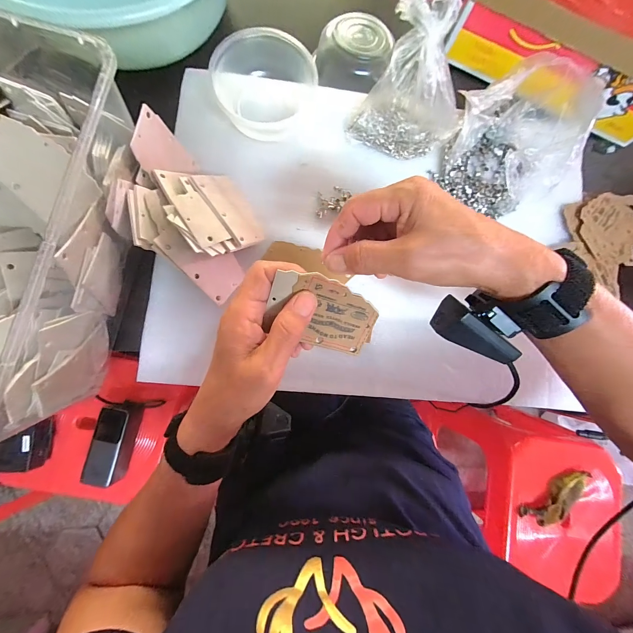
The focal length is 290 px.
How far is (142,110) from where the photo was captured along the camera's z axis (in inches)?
10.22

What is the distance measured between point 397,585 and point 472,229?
229mm

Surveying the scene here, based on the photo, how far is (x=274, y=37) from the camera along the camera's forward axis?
0.313m

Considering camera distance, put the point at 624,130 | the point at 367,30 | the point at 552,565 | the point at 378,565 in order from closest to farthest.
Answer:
1. the point at 378,565
2. the point at 367,30
3. the point at 624,130
4. the point at 552,565

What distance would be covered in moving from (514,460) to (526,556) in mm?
178

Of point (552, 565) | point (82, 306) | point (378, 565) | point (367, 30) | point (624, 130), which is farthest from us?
point (552, 565)

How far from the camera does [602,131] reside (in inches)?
16.46

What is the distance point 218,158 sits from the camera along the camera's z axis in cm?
34.6

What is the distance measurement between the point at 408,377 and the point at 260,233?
235 millimetres

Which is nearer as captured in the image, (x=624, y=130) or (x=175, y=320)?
(x=175, y=320)

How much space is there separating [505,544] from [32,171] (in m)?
0.936

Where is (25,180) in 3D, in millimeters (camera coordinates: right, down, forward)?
(-238, -111, 239)

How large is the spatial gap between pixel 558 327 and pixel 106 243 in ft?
1.168

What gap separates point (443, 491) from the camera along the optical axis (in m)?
0.331

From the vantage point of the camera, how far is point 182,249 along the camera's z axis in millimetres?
285

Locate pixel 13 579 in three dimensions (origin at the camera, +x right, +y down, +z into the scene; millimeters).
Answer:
(-956, 828, 924)

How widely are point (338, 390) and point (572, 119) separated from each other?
1.263 feet

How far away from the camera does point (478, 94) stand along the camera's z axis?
0.297 metres

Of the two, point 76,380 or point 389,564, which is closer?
point 389,564

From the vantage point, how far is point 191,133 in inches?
13.35

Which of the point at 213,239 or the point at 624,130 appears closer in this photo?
the point at 213,239

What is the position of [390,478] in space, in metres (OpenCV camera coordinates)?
(0.081, 0.176, 0.318)

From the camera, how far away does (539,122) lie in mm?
336
